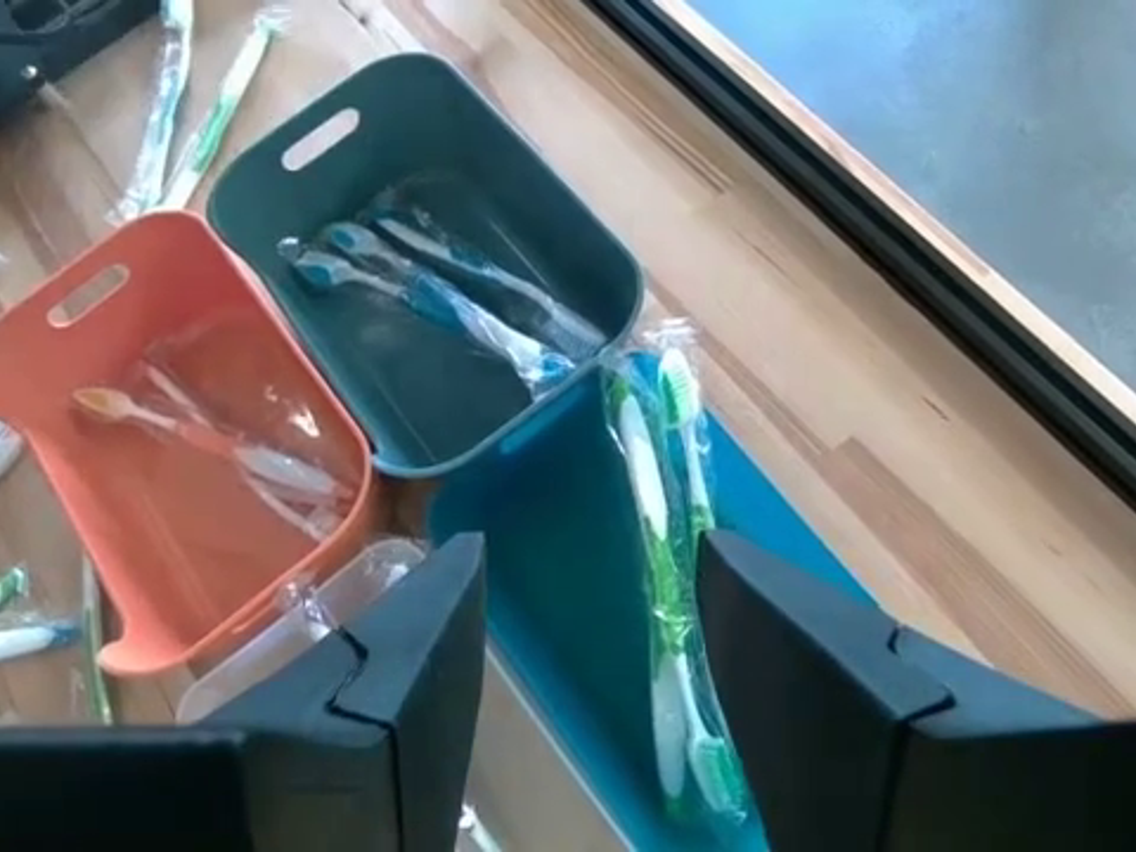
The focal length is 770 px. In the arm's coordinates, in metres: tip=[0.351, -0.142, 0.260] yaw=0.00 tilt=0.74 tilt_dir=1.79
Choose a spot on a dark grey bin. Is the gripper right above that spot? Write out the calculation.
Dark grey bin: pixel (434, 282)
Spot straight below the gripper: (665, 661)
Gap right in the image ≈ -0.107 m
Gap up in the image ≈ 0.189 m
Image right, in the arm's axes = (cos(yaw), sin(yaw)) = (cos(0.00), sin(0.00)) = (1.000, 0.000)
Image up, in the arm's axes = (-sin(yaw), cos(yaw)) = (0.000, 1.000)
Move = gap right × image right + gap up × image up = -0.107 × (1.000, 0.000) + 0.189 × (0.000, 1.000) = (-0.107, 0.189) m
Goal = tip + move = (0.351, -0.142) + (-0.107, 0.189) = (0.244, 0.047) m
Distance to move = √((-0.107)² + 0.189²) = 0.217 m
Lined up (within 0.02 m)? 0.217 ≥ 0.02, so no
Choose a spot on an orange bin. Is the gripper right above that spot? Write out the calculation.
Orange bin: pixel (209, 439)
Spot straight below the gripper: (665, 661)
Gap right in the image ≈ -0.226 m
Gap up in the image ≈ 0.112 m
Image right, in the arm's axes = (cos(yaw), sin(yaw)) = (cos(0.00), sin(0.00)) = (1.000, 0.000)
Image up, in the arm's axes = (-sin(yaw), cos(yaw)) = (0.000, 1.000)
Move = gap right × image right + gap up × image up = -0.226 × (1.000, 0.000) + 0.112 × (0.000, 1.000) = (-0.226, 0.112) m
Goal = tip + move = (0.351, -0.142) + (-0.226, 0.112) = (0.125, -0.030) m
Distance to move = √((-0.226)² + 0.112²) = 0.252 m
Lined up (within 0.02 m)? 0.252 ≥ 0.02, so no
